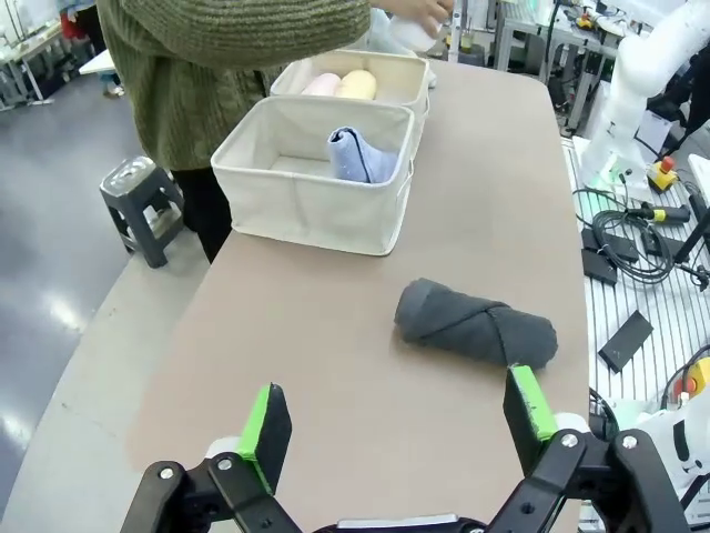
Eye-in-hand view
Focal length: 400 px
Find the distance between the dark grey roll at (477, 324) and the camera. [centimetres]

46.6

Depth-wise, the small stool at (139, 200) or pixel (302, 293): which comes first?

pixel (302, 293)

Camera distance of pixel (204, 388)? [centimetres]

50.0

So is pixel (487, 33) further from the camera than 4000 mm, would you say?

no

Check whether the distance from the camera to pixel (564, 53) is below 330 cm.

yes

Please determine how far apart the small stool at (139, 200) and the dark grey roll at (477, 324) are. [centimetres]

155.6

